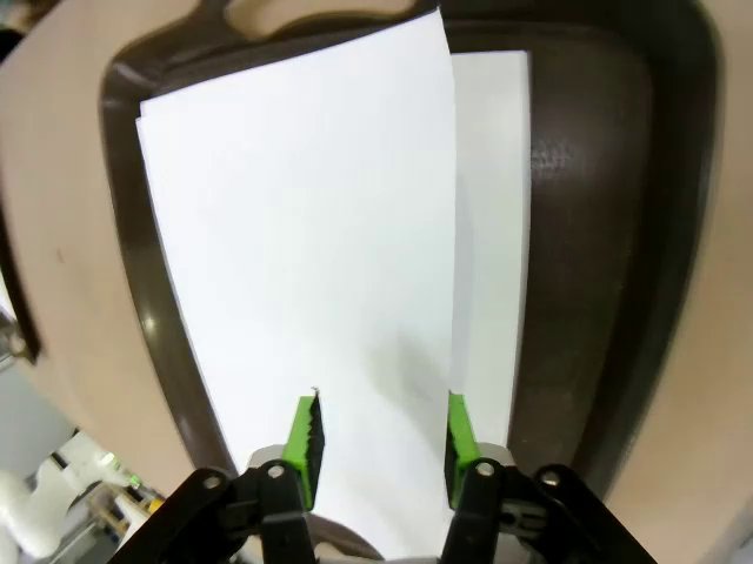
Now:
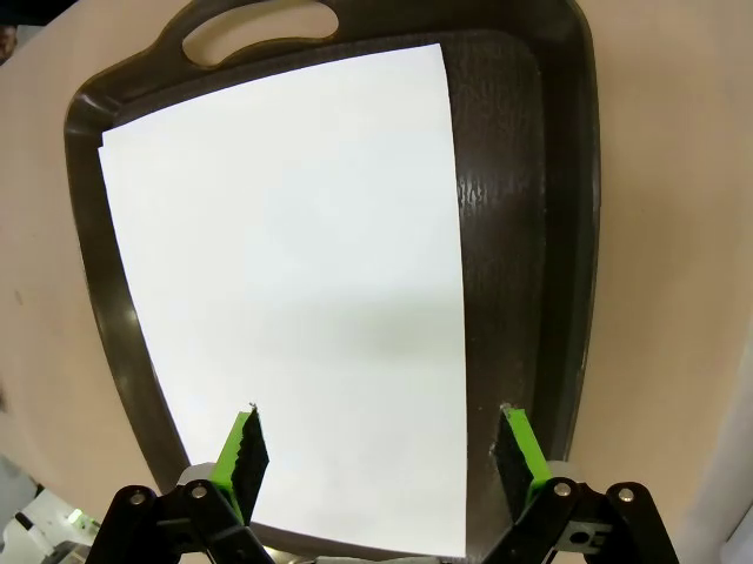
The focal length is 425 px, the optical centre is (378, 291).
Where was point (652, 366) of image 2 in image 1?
[708, 419]
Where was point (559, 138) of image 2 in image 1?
[660, 169]
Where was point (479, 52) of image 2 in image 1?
[578, 51]
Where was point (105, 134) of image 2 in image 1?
[143, 104]
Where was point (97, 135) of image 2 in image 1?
[134, 106]
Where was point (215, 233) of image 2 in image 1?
[261, 221]
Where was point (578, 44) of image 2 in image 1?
[698, 65]
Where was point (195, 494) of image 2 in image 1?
on the gripper
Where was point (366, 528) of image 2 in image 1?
[394, 523]
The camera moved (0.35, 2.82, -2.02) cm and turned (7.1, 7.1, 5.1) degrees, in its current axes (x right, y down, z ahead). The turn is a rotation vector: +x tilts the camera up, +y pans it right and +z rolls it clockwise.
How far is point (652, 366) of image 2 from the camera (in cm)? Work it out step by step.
In image 1: (708, 419)
Lens distortion: too large to triangulate
Estimated depth ~ 17.8 cm
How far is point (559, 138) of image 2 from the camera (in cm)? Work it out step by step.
In image 1: (660, 169)
Lens distortion: too large to triangulate
Estimated depth ~ 15.0 cm
